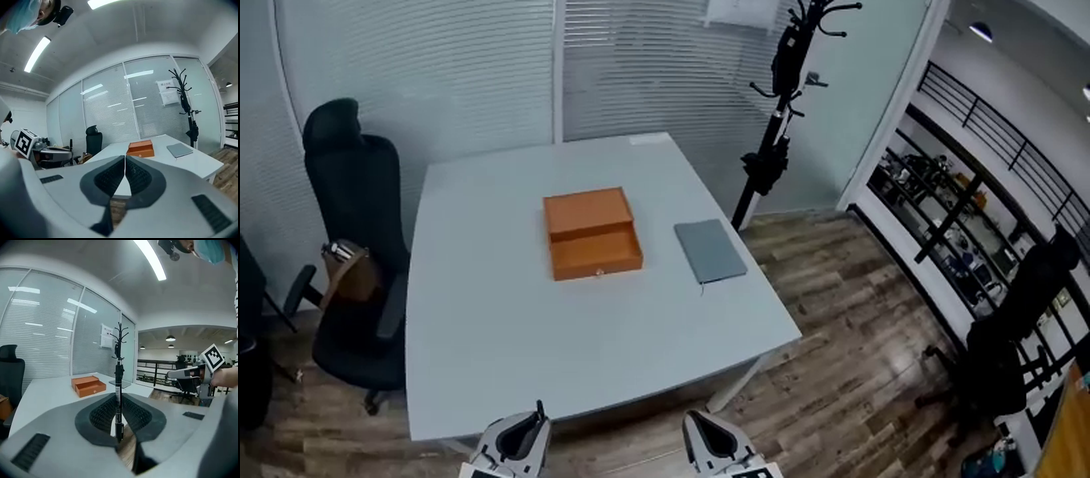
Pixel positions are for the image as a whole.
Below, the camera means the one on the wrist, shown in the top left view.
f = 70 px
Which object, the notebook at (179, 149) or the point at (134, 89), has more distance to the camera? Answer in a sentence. In this photo, of the notebook at (179, 149) and the point at (134, 89), the more distant one is the point at (134, 89).
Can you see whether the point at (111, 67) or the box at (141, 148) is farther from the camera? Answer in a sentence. When the point at (111, 67) and the box at (141, 148) are compared by camera distance, the farther is the point at (111, 67).
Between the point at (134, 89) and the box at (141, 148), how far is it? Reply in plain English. Straight-line distance, the box at (141, 148) to the point at (134, 89): 41.9 in.
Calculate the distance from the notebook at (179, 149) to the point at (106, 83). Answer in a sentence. The Euclidean distance from the notebook at (179, 149) to the point at (106, 83) measures 64.5 in.
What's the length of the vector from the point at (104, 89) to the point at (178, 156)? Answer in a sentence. In the real scene, the point at (104, 89) and the point at (178, 156) are separated by 62.1 in, point to point.
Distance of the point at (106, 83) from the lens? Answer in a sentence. Along the camera's viewing axis, the point at (106, 83) is 56.4 in out.
